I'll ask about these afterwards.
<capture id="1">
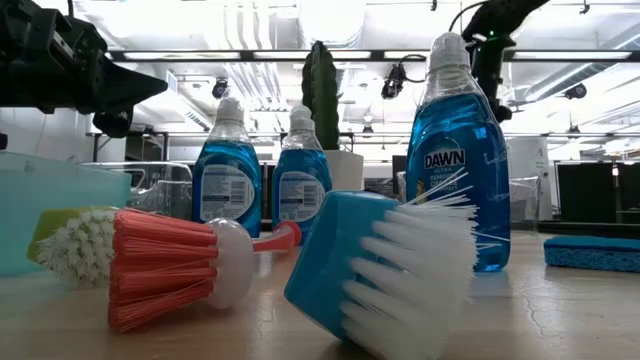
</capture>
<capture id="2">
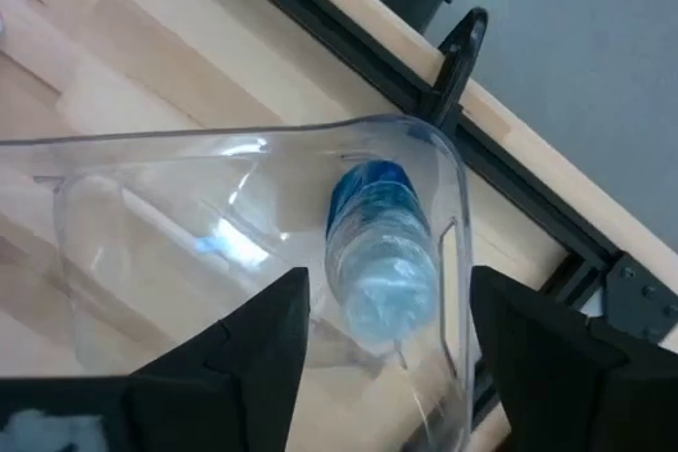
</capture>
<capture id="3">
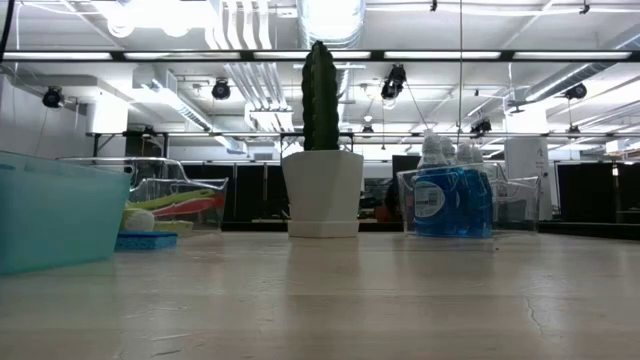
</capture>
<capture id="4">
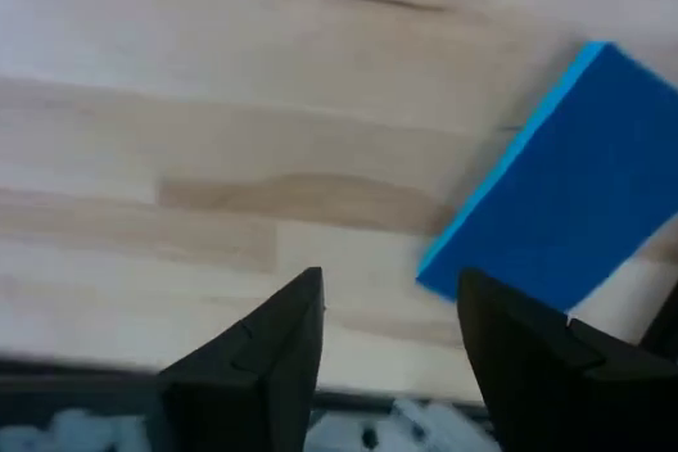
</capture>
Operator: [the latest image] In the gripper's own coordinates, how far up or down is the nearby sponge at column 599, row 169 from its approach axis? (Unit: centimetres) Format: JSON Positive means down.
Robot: {"down_cm": -1.9}
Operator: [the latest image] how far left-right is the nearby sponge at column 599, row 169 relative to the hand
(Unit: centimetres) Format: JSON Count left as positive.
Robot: {"left_cm": -7.4}
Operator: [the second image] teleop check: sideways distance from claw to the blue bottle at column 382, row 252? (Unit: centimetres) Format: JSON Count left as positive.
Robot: {"left_cm": 0.4}
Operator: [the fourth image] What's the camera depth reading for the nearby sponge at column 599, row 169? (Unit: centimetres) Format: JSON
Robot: {"answer_cm": 14.7}
